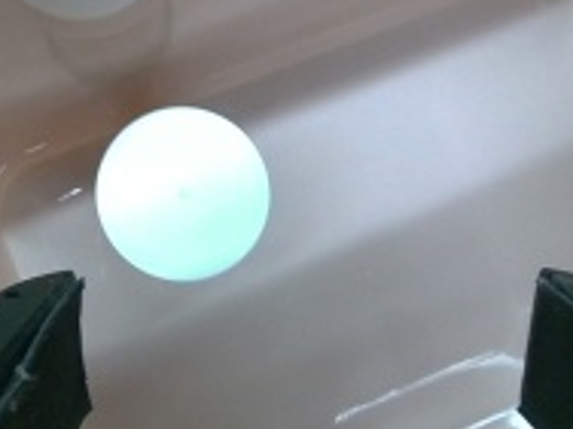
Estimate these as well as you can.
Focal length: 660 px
* **measured depth of the small white-capped bottle located at column 184, row 196:** 6.0 inches.
* **the spot at column 199, row 336 distance from viewpoint:** 8.1 inches.
* **the spot at column 138, row 257 vs the spot at column 278, row 59 farther:** The spot at column 278, row 59.
* **depth at the spot at column 562, row 266:** 9.0 inches.
